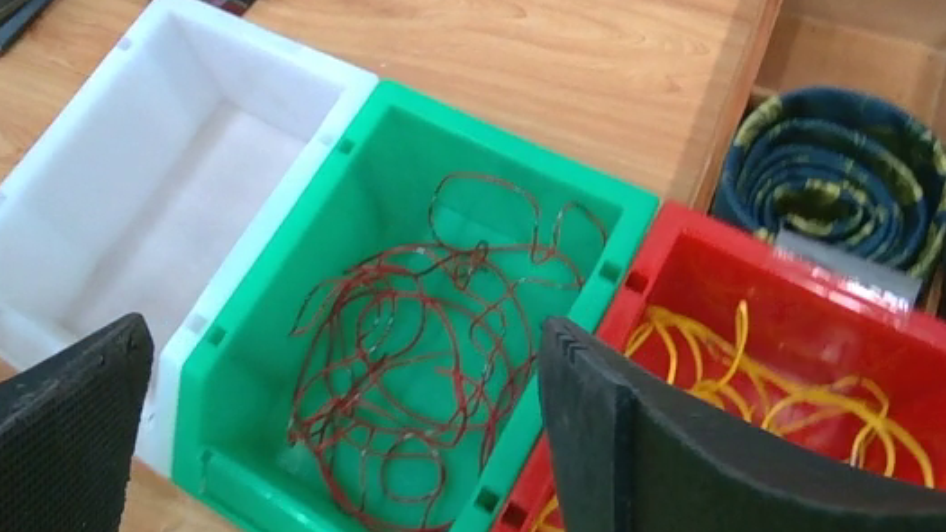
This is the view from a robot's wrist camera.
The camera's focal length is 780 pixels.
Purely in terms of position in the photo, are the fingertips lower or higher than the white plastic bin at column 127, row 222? The fingertips are lower in the photo.
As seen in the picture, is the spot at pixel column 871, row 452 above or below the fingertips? The spot at pixel column 871, row 452 appears below the fingertips in the picture.
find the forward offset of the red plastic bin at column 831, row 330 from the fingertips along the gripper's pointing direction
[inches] Roughly 2.6in ahead of the tips.
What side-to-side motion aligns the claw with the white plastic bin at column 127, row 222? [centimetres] About 12.3cm to the left, I think.
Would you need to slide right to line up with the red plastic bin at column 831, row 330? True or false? True
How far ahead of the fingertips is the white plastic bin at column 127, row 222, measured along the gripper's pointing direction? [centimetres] 18.1cm ahead.
